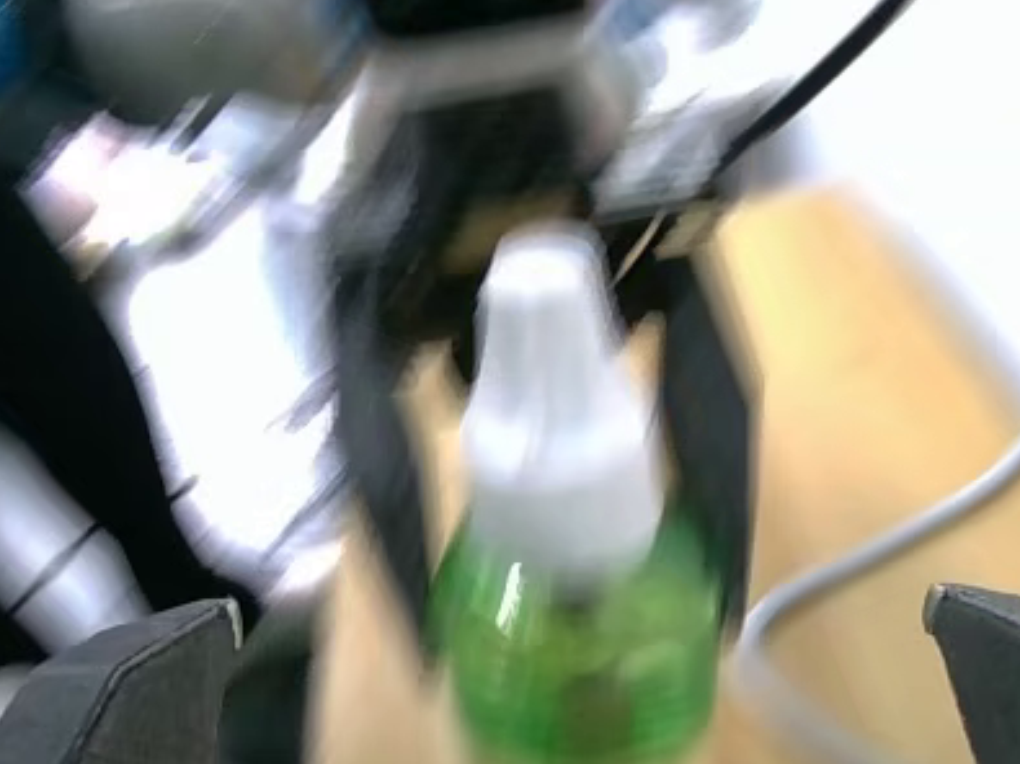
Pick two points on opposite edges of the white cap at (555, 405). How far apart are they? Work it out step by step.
True span ~ 2.3 cm
Edge pixels: (465, 414), (640, 397)
Span in pixels = sqrt((640 - 465)**2 + (414 - 397)**2) = 176 px
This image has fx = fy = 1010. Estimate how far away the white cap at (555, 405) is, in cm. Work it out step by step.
Depth = focal length * true span / span in pixels = 1010 * 2.3 / 176 = 13.2 cm
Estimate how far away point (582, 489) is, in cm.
12.8
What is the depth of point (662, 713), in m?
0.145
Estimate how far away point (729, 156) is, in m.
0.183
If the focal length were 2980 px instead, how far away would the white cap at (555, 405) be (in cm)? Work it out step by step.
Depth = focal length * true span / span in pixels = 2980 * 2.3 / 176 = 38.9 cm
